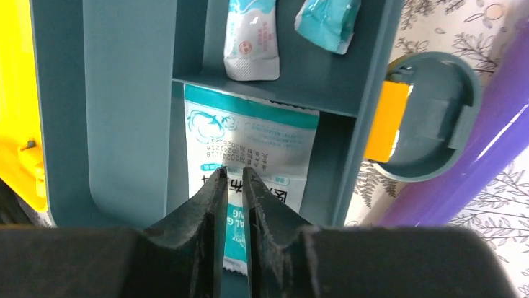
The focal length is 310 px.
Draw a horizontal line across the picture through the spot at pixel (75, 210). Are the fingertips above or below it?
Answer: above
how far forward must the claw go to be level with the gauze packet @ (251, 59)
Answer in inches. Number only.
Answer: 1.0
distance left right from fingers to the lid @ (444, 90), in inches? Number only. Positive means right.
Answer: +2.9
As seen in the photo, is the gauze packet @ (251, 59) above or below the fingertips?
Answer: above
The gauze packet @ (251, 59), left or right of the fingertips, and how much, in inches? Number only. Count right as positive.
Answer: +0.3
